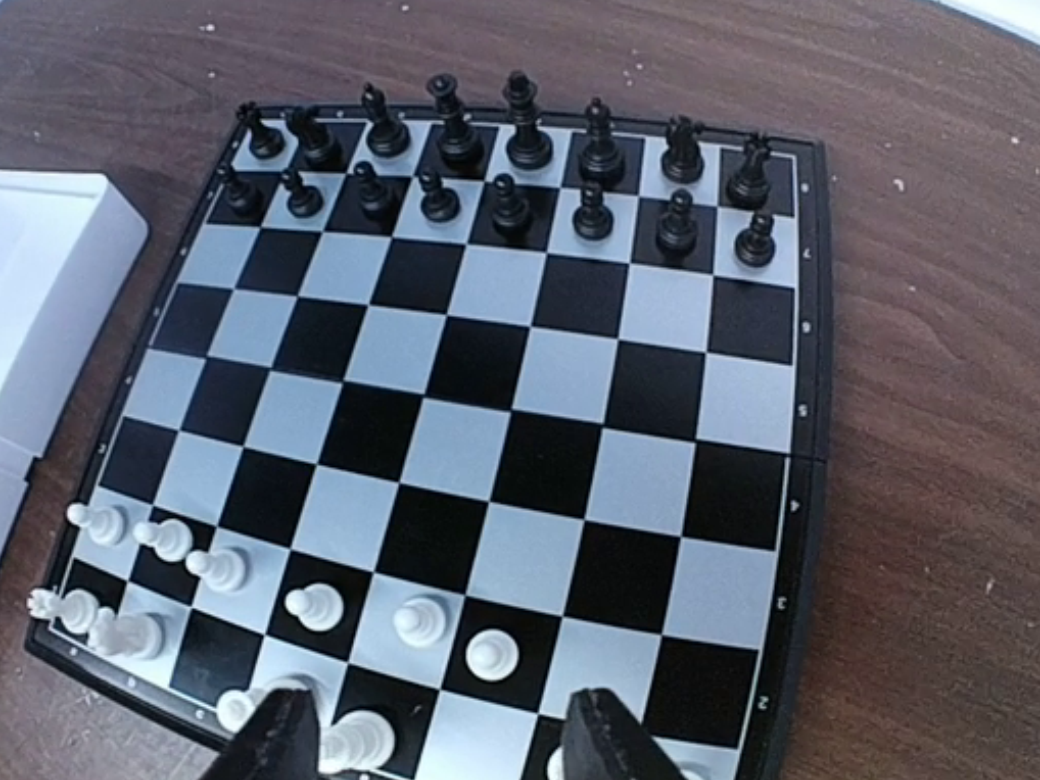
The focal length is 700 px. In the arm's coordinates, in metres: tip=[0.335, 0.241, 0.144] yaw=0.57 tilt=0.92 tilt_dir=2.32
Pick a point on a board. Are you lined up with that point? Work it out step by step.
Board: at (548, 431)
Going straight down, the gripper lands at: (528, 707)
Error right in the picture ≈ 0.012 m
Error up in the picture ≈ 0.089 m
Picture right, in the arm's axes = (cos(yaw), sin(yaw)) = (cos(0.57), sin(0.57)) = (0.842, 0.540)
Picture up, in the arm's axes = (-sin(yaw), cos(yaw)) = (-0.540, 0.842)
Move = error right · picture right + error up · picture up = 0.012 · (0.842, 0.540) + 0.089 · (-0.540, 0.842) = (-0.038, 0.081) m
New position = tip + move = (0.335, 0.241) + (-0.038, 0.081) = (0.297, 0.322) m
Distance to move = √((-0.038)² + 0.081²) = 0.089 m
Lined up (within 0.02 m)? 0.089 ≥ 0.02, so no
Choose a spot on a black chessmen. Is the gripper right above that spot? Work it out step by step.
Black chessmen: at (530, 145)
Going straight down, the gripper lands at: (528, 707)
Error right in the picture ≈ 0.018 m
Error up in the picture ≈ 0.204 m
Picture right, in the arm's axes = (cos(yaw), sin(yaw)) = (cos(0.57), sin(0.57)) = (0.842, 0.540)
Picture up, in the arm's axes = (-sin(yaw), cos(yaw)) = (-0.540, 0.842)
Move = error right · picture right + error up · picture up = 0.018 · (0.842, 0.540) + 0.204 · (-0.540, 0.842) = (-0.095, 0.181) m
New position = tip + move = (0.335, 0.241) + (-0.095, 0.181) = (0.240, 0.422) m
Distance to move = √((-0.095)² + 0.181²) = 0.204 m
Lined up (within 0.02 m)? 0.204 ≥ 0.02, so no
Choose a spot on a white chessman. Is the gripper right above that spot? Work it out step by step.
White chessman: at (362, 740)
Going straight down, the gripper lands at: (528, 707)
Error right in the picture ≈ -0.050 m
Error up in the picture ≈ -0.010 m
Picture right, in the arm's axes = (cos(yaw), sin(yaw)) = (cos(0.57), sin(0.57)) = (0.842, 0.540)
Picture up, in the arm's axes = (-sin(yaw), cos(yaw)) = (-0.540, 0.842)
Move = error right · picture right + error up · picture up = -0.050 · (0.842, 0.540) + (-0.010) · (-0.540, 0.842) = (-0.037, -0.035) m
New position = tip + move = (0.335, 0.241) + (-0.037, -0.035) = (0.298, 0.206) m
Distance to move = √((-0.037)² + (-0.035)²) = 0.051 m
Lined up (within 0.02 m)? 0.051 ≥ 0.02, so no
